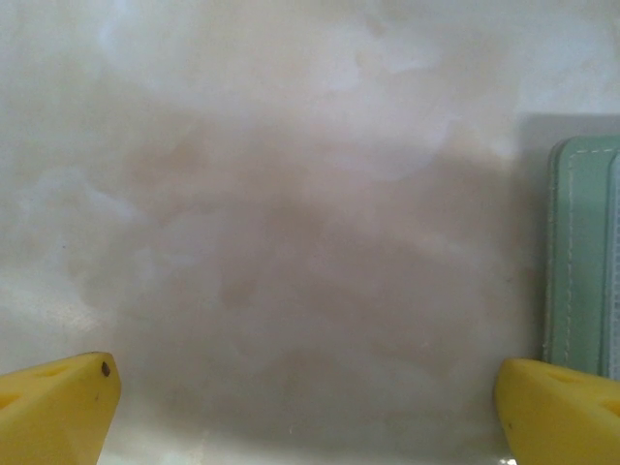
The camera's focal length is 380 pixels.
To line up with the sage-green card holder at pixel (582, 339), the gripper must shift right.
